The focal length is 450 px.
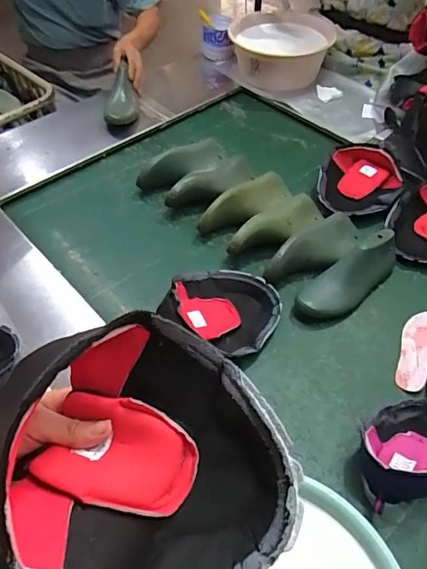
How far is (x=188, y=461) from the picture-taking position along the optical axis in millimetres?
353

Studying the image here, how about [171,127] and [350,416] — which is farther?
[171,127]

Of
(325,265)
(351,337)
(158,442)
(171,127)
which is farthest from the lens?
(171,127)

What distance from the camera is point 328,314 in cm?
82.2

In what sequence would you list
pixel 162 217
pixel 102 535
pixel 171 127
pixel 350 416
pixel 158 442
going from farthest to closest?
1. pixel 171 127
2. pixel 162 217
3. pixel 350 416
4. pixel 158 442
5. pixel 102 535

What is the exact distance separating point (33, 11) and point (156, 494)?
1.402m

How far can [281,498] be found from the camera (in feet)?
1.127

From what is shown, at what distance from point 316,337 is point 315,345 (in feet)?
0.066

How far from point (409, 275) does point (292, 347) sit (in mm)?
299

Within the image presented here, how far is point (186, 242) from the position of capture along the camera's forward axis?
96.5 cm

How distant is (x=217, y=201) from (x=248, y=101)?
50.2 centimetres

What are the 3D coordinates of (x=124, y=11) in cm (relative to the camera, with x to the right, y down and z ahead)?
(-26.6, -81.6, 132.7)

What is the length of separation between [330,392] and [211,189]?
0.504m

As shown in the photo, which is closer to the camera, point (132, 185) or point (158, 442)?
point (158, 442)

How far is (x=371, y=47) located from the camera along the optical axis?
4.518 ft

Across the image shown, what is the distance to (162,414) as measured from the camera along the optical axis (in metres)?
0.354

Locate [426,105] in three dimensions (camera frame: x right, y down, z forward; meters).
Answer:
(0.462, -0.389, 0.966)

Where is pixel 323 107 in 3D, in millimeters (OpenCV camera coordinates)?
(301, -488, 1222)

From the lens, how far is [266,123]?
1243 millimetres

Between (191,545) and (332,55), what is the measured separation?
144.0 centimetres

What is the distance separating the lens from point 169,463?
1.139 ft

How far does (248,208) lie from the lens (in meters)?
0.949

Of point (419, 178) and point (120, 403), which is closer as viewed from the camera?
point (120, 403)
